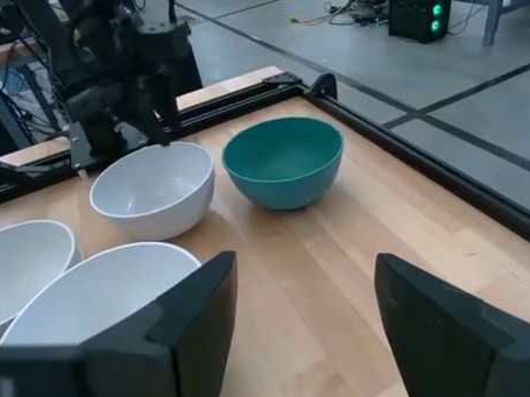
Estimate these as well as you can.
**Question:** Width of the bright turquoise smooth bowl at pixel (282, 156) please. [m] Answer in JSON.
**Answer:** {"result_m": 0.144}

